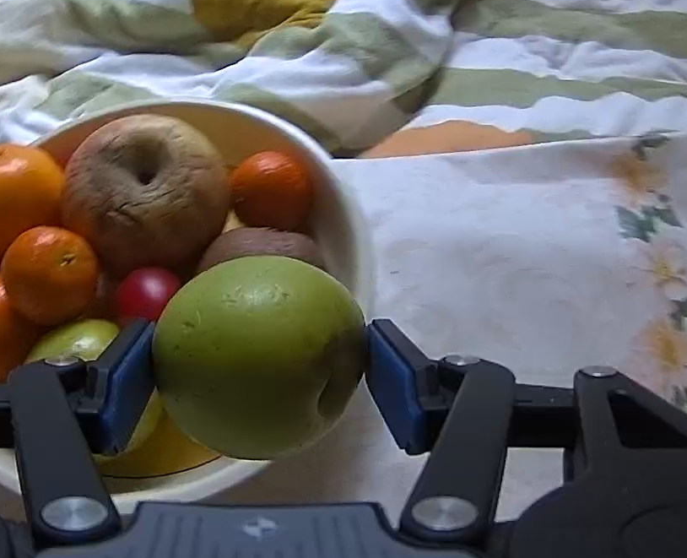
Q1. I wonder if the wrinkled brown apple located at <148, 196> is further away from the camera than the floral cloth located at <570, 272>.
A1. nope

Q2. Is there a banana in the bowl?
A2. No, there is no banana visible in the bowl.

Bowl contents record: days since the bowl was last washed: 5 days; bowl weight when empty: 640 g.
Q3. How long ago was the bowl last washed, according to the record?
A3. 5 days ago

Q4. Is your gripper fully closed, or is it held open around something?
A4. It is held open around a green fruit.

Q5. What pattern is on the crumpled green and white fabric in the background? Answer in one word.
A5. Stripes

